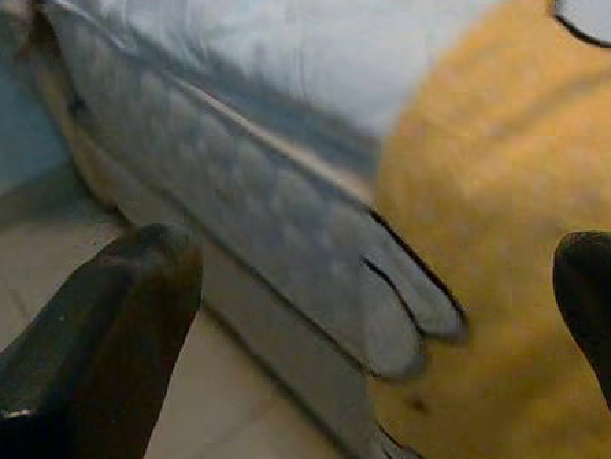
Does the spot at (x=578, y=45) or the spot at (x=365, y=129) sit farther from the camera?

Looks like the spot at (x=365, y=129).

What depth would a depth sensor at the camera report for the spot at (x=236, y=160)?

That's 0.518 m.

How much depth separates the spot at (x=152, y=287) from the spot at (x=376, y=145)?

Estimated 0.294 m.

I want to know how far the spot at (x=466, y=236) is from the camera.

Estimated at 0.300 m.

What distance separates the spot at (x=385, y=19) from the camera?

I'd estimate 0.433 m.

